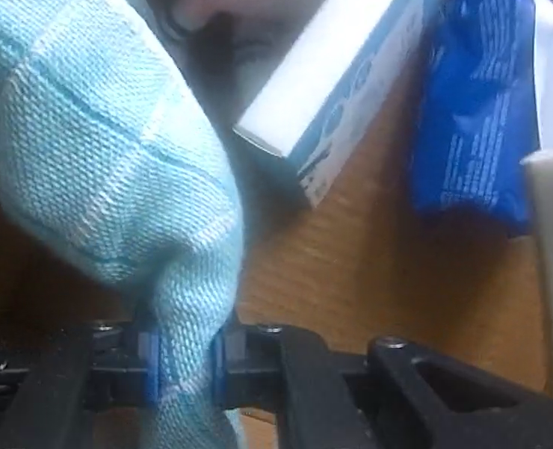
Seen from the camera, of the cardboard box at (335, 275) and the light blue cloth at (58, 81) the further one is the cardboard box.
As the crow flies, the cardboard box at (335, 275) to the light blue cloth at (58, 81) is 16.6 cm.
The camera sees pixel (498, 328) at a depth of 25.4 cm.
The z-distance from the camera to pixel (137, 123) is 9.7 cm.
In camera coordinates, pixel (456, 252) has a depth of 24.4 cm.
